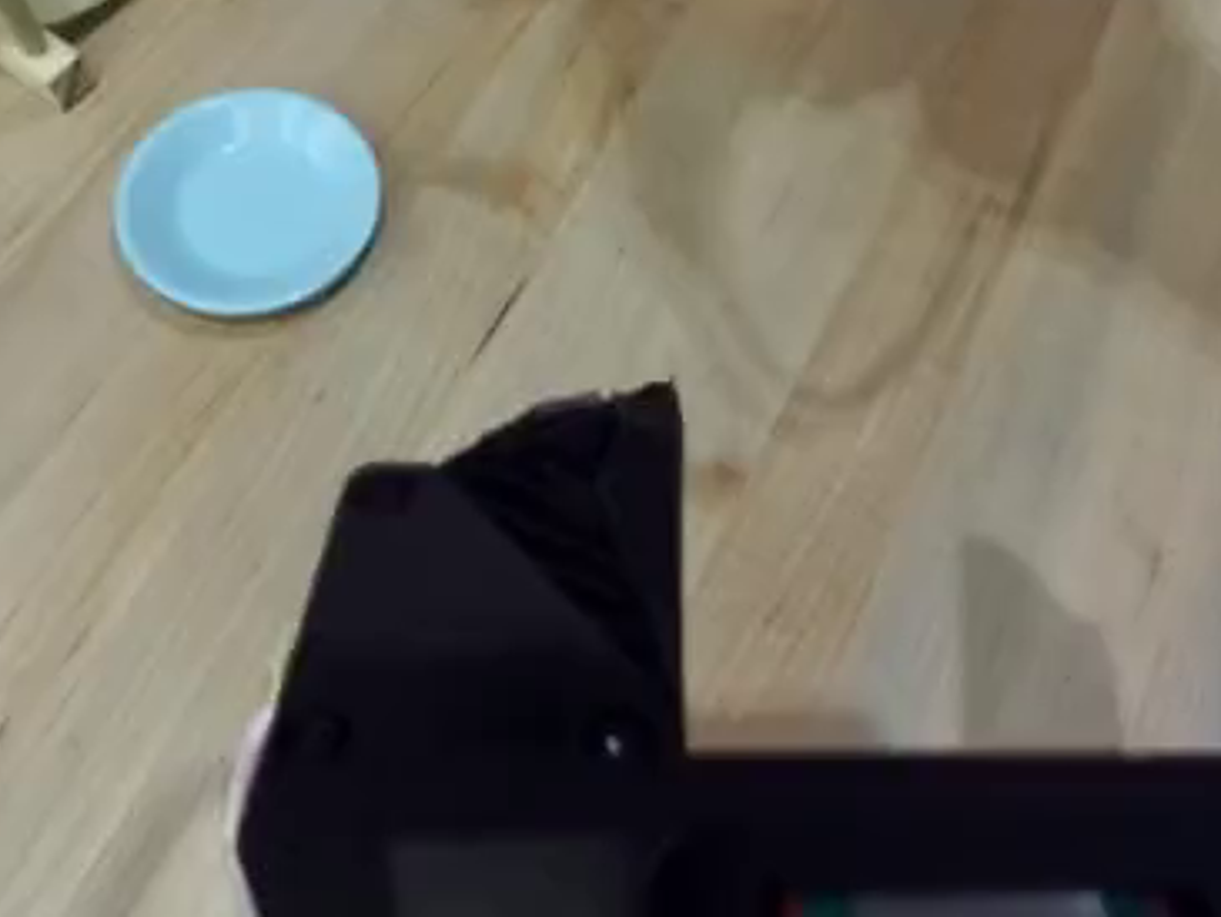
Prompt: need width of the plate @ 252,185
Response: It measures about 7.7 cm.

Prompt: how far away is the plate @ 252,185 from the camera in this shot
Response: I'd say 37.9 cm.

